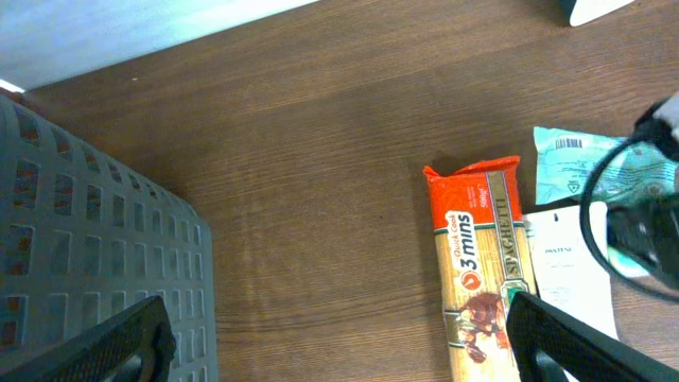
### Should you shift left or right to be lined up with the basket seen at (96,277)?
left

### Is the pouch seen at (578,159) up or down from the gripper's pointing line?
down

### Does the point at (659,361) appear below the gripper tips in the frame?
yes

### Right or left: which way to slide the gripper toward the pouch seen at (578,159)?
right

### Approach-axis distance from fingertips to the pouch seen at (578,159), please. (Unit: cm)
23.5

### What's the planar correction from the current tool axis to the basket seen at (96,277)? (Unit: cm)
left: 15.5, then down: 7.2

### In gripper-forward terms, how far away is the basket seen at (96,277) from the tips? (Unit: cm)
10.0

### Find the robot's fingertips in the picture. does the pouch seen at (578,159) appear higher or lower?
higher

